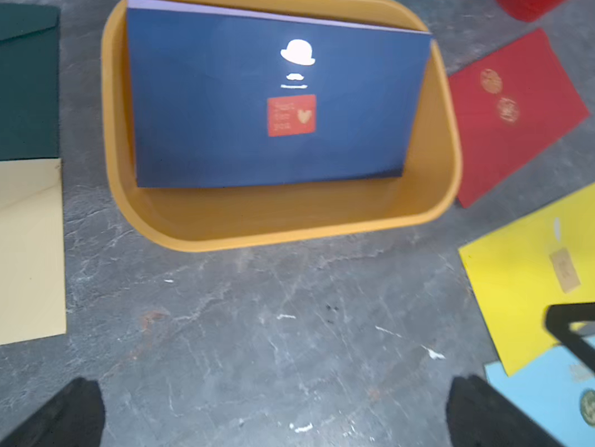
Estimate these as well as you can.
If the photo were rotated 180 degrees, would the light blue paper envelope at (556,384) be to the right or left of the navy envelope at (211,67)? Answer: left
Which image half, right or left, should the arm drop a lid in so it shares a side with the light blue paper envelope at (556,384)? Answer: right
If the navy envelope at (211,67) were moved farther out on its current side of the gripper, which way would it go in the image, right or left? Answer: left
